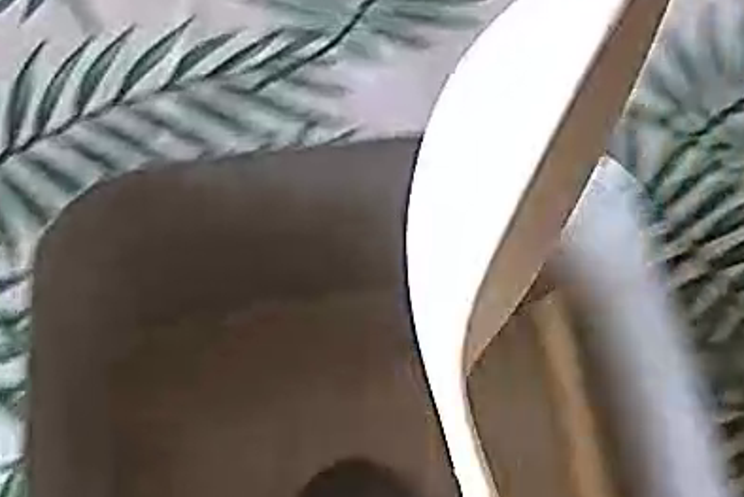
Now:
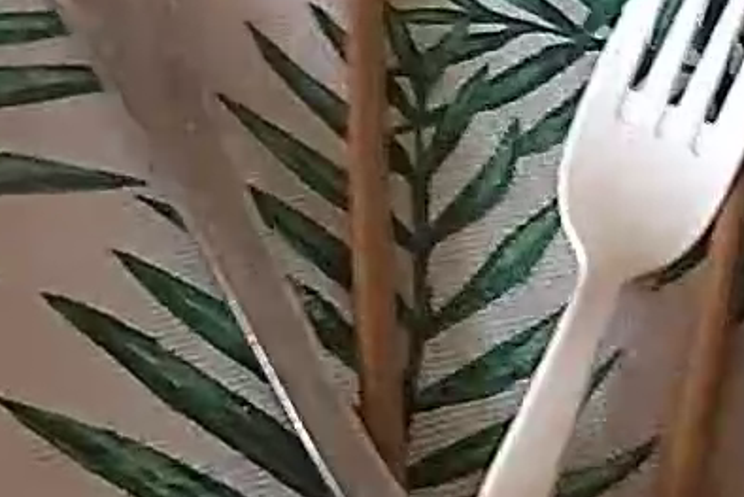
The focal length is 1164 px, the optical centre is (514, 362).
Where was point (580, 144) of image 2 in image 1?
out of view
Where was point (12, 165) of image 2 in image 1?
out of view
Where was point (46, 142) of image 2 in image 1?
out of view
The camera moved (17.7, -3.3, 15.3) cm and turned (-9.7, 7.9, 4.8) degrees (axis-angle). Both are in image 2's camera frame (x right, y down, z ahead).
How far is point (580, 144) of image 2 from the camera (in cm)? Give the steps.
Match in image 1: out of view, so can't triangulate
Depth by eye ~ 16.5 cm
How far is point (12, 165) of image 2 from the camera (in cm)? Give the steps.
Match in image 1: out of view, so can't triangulate
Depth by eye ~ 15.2 cm
